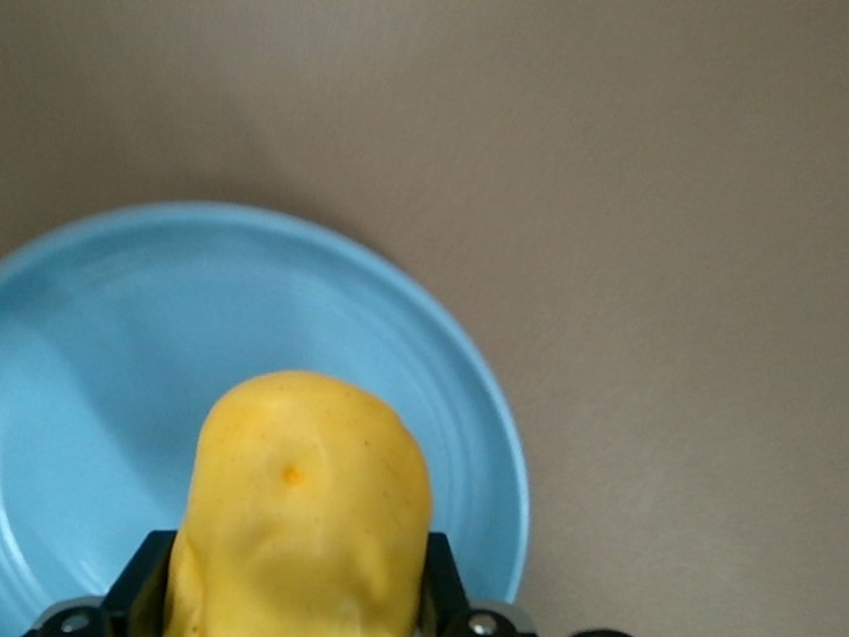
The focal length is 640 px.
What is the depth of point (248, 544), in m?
0.126
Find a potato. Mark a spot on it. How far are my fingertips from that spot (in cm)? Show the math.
Where the fingertips would meet: pixel (300, 563), depth ≈ 16.4 cm
Potato: pixel (299, 555), depth ≈ 12.4 cm
Forward = object depth - fingertip depth = 12.4 - 16.4 = -4.0 cm
Right of the fingertips ≈ 0.2 cm
Down from the fingertips ≈ -1.6 cm
Distance = sqrt(forward^2 + right^2 + down^2) = sqrt((-4.0)^2 + 0.2^2 + (-1.6)^2) = 4.3 cm
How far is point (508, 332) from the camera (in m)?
0.209
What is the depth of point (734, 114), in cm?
19.4
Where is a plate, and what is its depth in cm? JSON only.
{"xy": [59, 394], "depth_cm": 20.6}
